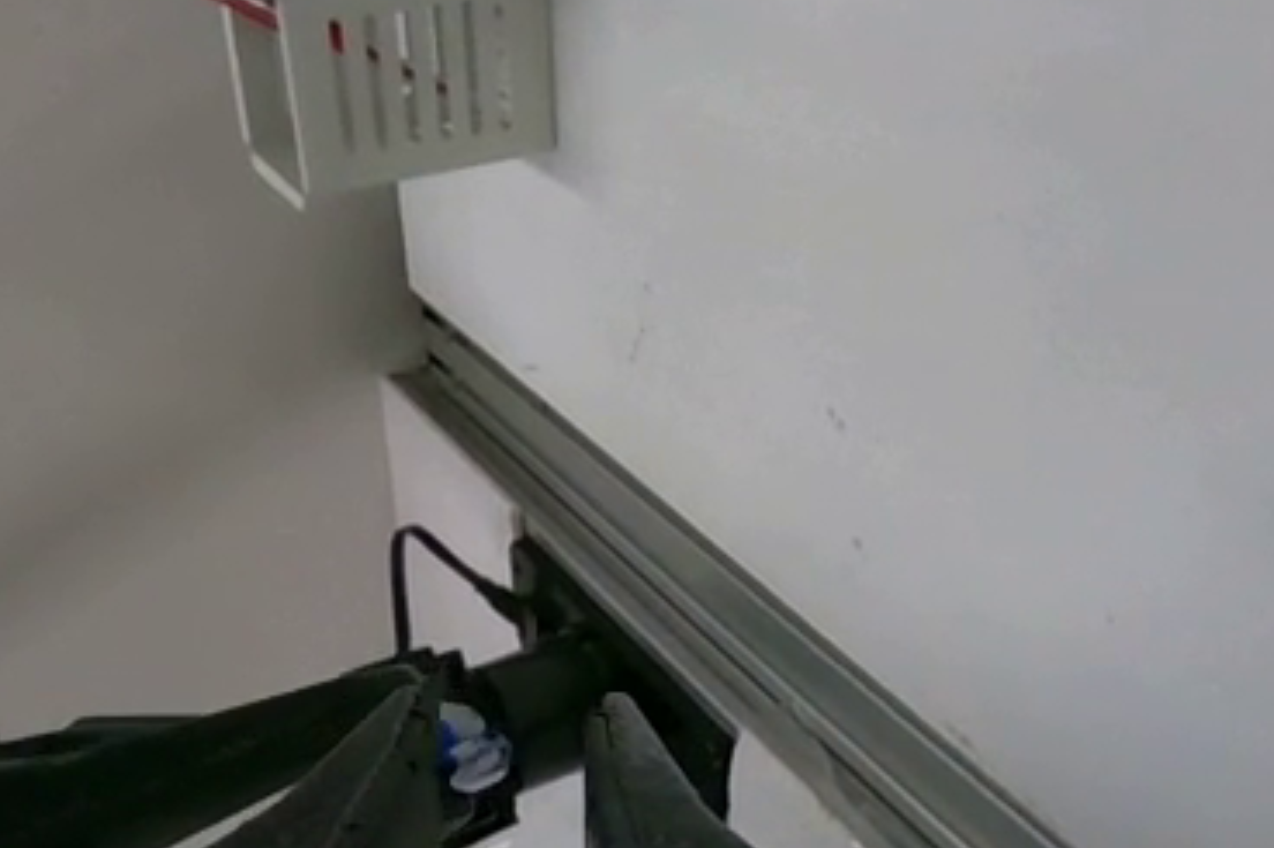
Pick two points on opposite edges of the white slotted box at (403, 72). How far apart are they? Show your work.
True size: about 13.1 cm
Edges: (235, 82), (550, 64)
Size in the image = sqrt((550 - 235)^2 + (82 - 64)^2) = 316 px
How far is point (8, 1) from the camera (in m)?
0.65
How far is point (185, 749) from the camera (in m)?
0.16
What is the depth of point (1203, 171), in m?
0.28
